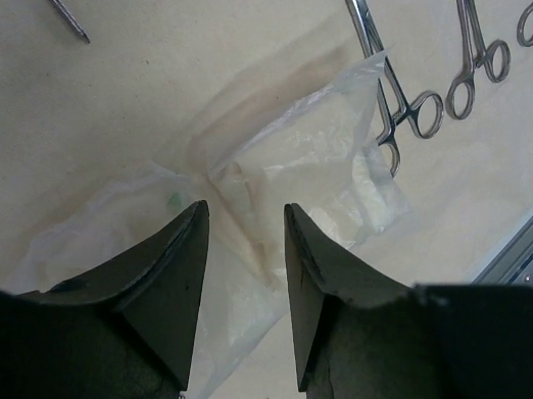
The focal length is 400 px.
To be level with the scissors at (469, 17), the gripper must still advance 6 inches.
